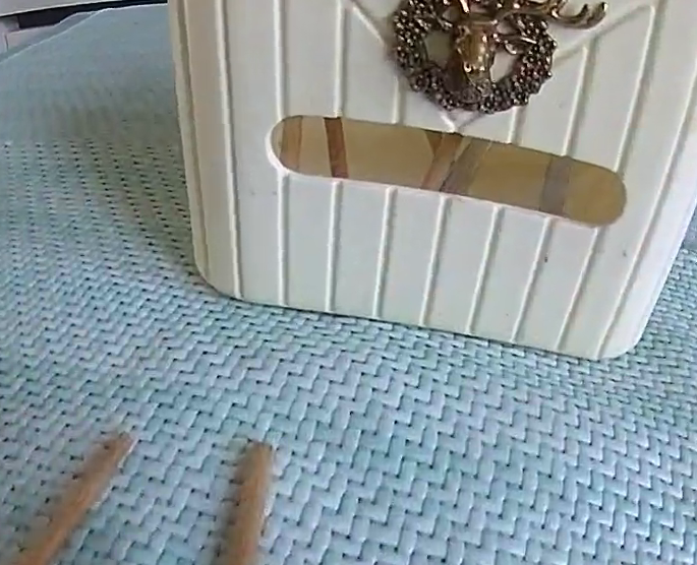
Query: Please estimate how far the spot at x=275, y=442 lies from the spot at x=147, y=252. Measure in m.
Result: Around 0.109 metres.
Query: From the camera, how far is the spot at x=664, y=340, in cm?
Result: Somewhere near 21.8 centimetres.
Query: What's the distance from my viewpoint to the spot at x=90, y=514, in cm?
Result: About 13.3 centimetres from the camera.
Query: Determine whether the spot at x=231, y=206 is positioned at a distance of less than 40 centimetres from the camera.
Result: Yes
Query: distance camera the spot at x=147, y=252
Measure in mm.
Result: Maybe 232 millimetres.
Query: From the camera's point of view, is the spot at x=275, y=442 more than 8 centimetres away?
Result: Yes
